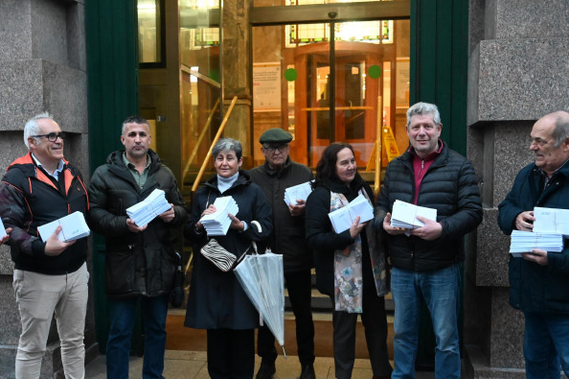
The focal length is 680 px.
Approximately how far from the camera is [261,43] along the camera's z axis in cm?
1462

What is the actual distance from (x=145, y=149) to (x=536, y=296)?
108 inches

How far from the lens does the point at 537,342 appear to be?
4.22 meters

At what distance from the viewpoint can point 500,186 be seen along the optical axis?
4.82 meters

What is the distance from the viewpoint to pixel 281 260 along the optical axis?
489cm

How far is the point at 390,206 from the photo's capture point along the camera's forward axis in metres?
4.80

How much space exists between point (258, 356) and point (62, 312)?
204 centimetres

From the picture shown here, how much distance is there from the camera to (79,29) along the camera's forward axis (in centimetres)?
601

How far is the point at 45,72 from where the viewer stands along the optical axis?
538 centimetres

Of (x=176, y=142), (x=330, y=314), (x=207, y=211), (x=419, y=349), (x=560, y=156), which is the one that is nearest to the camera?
(x=560, y=156)

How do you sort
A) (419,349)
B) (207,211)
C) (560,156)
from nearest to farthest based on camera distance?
1. (560,156)
2. (207,211)
3. (419,349)

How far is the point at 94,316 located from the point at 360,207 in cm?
277

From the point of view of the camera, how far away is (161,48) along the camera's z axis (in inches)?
370

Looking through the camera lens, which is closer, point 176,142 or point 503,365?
point 503,365

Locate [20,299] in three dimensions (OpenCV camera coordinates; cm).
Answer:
(-174, 73, 443)

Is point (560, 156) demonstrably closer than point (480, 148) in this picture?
Yes

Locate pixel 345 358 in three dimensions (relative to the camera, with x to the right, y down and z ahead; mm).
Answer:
(461, 1278, 5135)

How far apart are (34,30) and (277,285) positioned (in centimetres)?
282

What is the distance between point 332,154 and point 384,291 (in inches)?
42.2

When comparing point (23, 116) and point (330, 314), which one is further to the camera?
point (330, 314)

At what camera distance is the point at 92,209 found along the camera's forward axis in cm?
469

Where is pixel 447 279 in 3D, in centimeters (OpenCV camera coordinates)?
(111, 61, 464)

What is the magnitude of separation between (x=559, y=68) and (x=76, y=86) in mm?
3843
